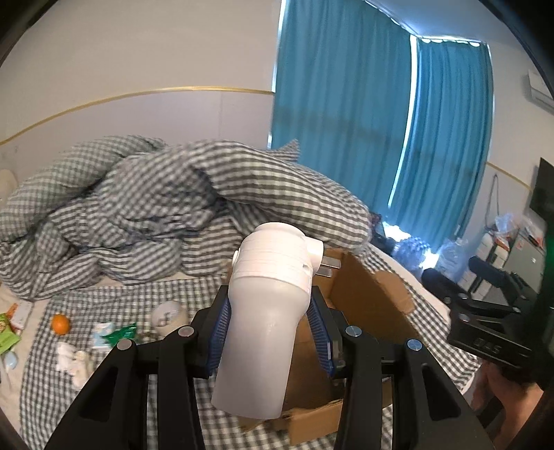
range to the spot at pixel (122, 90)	808 mm
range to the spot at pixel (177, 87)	944 mm
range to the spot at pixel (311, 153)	1548 mm
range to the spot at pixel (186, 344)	71 mm
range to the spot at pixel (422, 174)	1744 mm
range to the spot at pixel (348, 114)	1468 mm
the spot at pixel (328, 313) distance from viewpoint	93 mm
